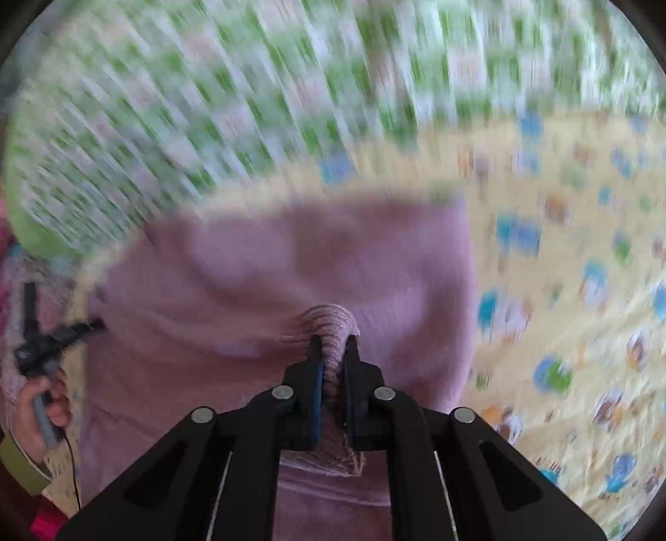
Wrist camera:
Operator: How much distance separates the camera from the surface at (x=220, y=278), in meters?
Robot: 0.197 metres.
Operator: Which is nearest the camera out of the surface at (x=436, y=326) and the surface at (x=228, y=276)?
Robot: The surface at (x=436, y=326).
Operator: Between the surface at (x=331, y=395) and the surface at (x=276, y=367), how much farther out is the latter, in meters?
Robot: 0.043 metres.
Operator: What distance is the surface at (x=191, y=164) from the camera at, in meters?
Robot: 0.265 metres.
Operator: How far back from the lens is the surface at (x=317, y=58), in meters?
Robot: 0.178 metres.
